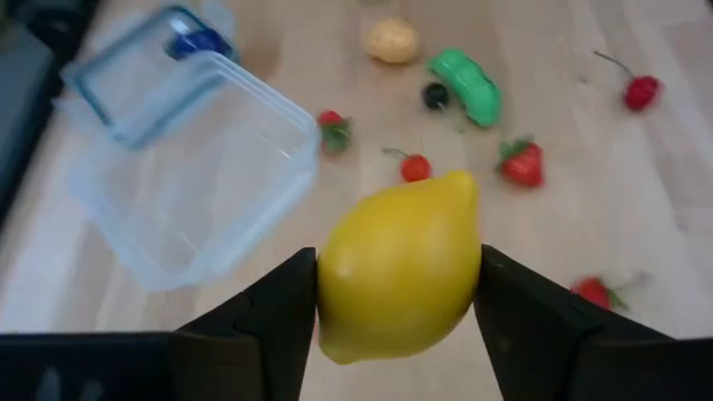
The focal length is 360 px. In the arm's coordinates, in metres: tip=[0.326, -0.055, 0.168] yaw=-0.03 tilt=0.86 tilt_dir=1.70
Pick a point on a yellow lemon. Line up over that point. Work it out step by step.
Yellow lemon: pixel (398, 267)
Spot straight below the gripper: (393, 267)
Gap right in the picture ≈ 0.003 m
Gap up in the picture ≈ -0.009 m
Picture right, in the arm's axes = (cos(yaw), sin(yaw)) = (cos(-0.03), sin(-0.03)) = (1.000, -0.030)
Picture up, in the arm's axes = (-sin(yaw), cos(yaw)) = (0.030, 1.000)
Move = gap right × picture right + gap up × picture up = 0.003 × (1.000, -0.030) + (-0.009) × (0.030, 1.000) = (0.003, -0.009) m
Target = tip + move = (0.326, -0.055) + (0.003, -0.009) = (0.329, -0.064) m
Distance to move = √(0.003² + (-0.009)²) = 0.009 m
Lined up before the move (within 0.02 m)? 0.009 < 0.02, so yes
